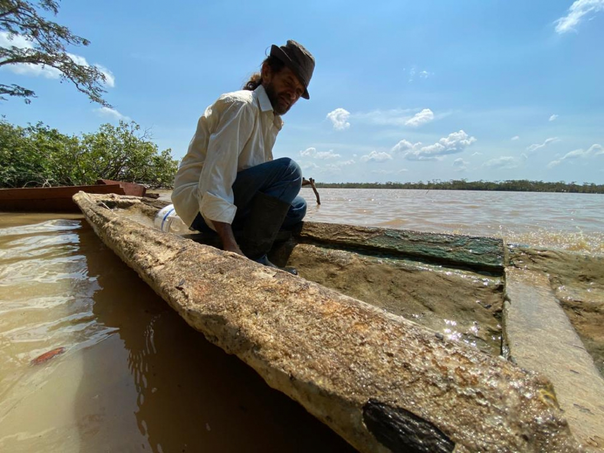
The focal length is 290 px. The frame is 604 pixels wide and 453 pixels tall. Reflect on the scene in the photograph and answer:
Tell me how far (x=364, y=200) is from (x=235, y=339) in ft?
46.7

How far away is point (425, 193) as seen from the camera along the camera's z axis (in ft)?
91.6

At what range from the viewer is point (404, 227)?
17.3ft

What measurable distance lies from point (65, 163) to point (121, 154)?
1461mm

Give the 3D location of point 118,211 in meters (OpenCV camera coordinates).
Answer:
(-2.55, -0.21, 4.02)

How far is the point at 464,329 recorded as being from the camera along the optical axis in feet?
3.64

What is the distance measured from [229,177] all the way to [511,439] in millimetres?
1399

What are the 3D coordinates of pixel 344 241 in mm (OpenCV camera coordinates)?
(279, 98, 1891)

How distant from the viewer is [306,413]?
2.57 ft

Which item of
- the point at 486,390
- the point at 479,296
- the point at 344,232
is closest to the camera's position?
the point at 486,390

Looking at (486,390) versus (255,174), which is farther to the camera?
(255,174)

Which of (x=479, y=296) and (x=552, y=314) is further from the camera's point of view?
(x=479, y=296)

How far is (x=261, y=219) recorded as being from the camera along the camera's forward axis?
164 centimetres

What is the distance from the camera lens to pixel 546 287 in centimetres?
121

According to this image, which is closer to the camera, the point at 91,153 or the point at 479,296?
the point at 479,296

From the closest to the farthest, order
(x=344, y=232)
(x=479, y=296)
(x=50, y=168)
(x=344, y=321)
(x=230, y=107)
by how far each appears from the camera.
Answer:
(x=344, y=321) → (x=479, y=296) → (x=230, y=107) → (x=344, y=232) → (x=50, y=168)

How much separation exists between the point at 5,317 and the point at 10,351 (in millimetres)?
346

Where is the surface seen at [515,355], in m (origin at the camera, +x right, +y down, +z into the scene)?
(0.56, 0.34, 0.75)

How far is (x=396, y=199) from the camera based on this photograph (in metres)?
15.2

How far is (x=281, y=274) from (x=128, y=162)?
10.7 metres

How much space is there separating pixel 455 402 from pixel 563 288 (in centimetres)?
124

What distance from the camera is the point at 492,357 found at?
0.45 meters

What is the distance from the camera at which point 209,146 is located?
4.86 feet
